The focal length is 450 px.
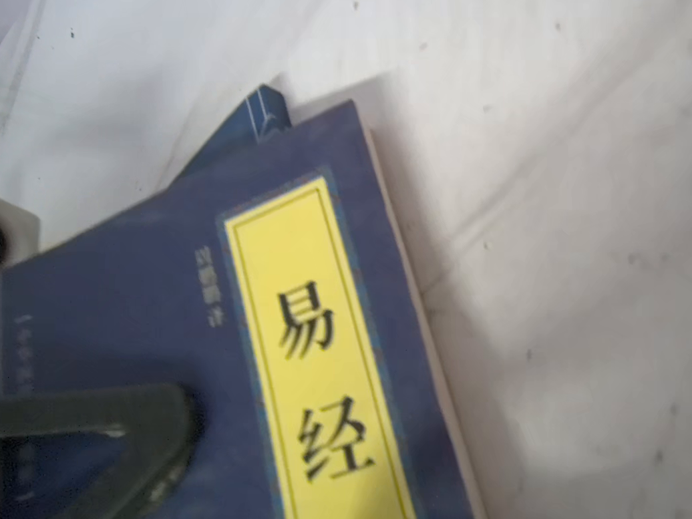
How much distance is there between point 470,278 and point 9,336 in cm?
13.9

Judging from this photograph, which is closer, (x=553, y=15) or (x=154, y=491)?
(x=553, y=15)

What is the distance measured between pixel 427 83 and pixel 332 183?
0.035 meters

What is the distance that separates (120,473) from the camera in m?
0.117

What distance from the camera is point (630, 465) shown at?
75 mm

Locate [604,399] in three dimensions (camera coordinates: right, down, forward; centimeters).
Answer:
(5.1, 2.6, 8.0)

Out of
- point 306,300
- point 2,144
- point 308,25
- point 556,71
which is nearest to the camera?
point 556,71

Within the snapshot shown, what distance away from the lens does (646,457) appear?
7.3cm

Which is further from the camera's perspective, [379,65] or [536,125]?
[379,65]

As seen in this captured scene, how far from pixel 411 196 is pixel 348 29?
0.185 feet

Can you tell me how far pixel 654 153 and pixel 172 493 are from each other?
13.1 centimetres

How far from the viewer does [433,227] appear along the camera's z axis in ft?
0.377

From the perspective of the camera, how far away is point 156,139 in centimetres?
23.3

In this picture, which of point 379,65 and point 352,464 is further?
point 379,65

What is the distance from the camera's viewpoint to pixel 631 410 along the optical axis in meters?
0.076

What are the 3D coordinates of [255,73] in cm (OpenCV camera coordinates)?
(-3.0, -6.2, 17.8)

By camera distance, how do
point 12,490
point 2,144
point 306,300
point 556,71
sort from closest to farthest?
point 556,71
point 306,300
point 12,490
point 2,144

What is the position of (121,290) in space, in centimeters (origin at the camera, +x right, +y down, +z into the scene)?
(-6.2, 0.9, 14.4)

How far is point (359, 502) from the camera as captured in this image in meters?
0.096

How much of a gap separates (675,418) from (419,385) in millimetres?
51

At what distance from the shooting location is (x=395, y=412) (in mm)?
98

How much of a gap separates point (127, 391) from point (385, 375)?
0.068 m

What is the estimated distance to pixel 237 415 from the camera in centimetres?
11.6
